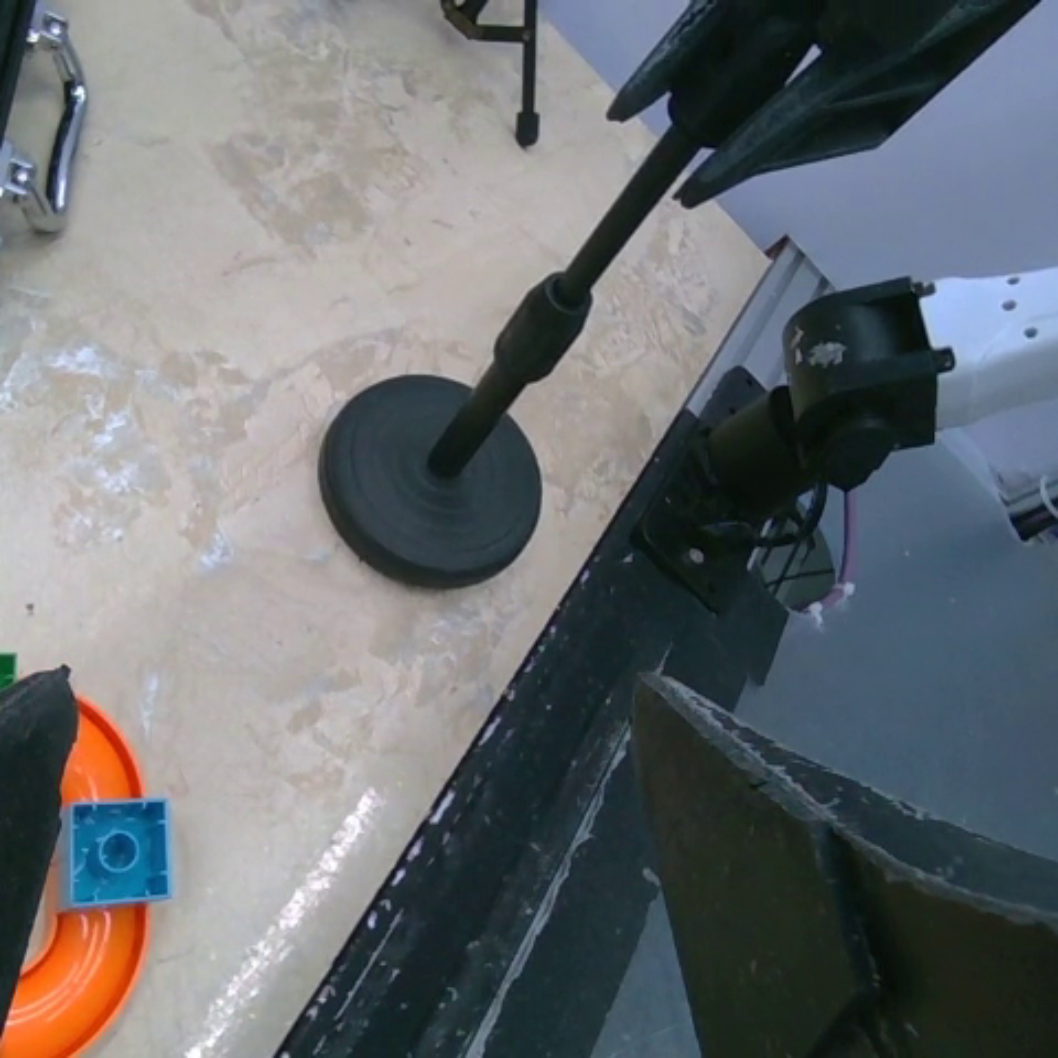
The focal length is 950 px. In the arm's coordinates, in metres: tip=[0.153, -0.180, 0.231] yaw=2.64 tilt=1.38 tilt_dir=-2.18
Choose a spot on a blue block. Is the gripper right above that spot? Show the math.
Blue block: pixel (111, 849)
Going straight down, the gripper lands at: (78, 876)
Error right in the picture: about 0.009 m
Error up in the picture: about 0.010 m
Picture right, in the arm's axes = (cos(yaw), sin(yaw)) = (cos(2.64), sin(2.64)) = (-0.877, 0.481)
Picture up, in the arm's axes = (-sin(yaw), cos(yaw)) = (-0.481, -0.877)
Move = error right * picture right + error up * picture up = 0.009 * (-0.877, 0.481) + 0.010 * (-0.481, -0.877) = (-0.013, -0.004) m
Target = tip + move = (0.153, -0.180) + (-0.013, -0.004) = (0.140, -0.184) m
Length of the move = sqrt((-0.013)^2 + (-0.004)^2) = 0.014 m
Lined up (within 0.02 m)? 0.014 < 0.02, so yes
